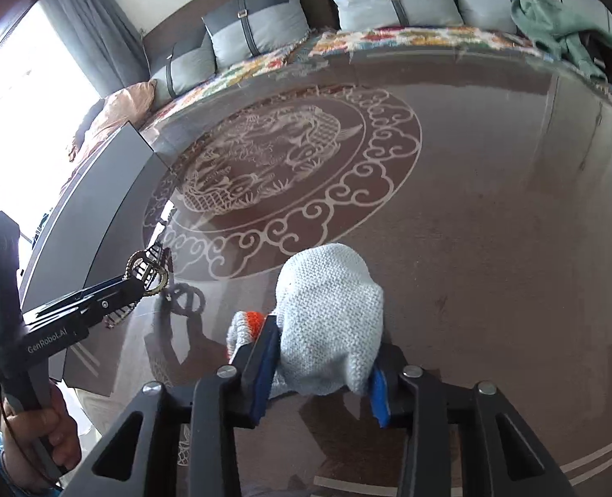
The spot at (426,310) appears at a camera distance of 0.127 metres.
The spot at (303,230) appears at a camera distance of 0.187 metres.
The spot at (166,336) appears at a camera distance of 0.181 metres.
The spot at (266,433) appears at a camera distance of 0.118 metres.
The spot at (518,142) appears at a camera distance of 0.161 metres.
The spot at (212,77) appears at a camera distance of 1.096 metres.
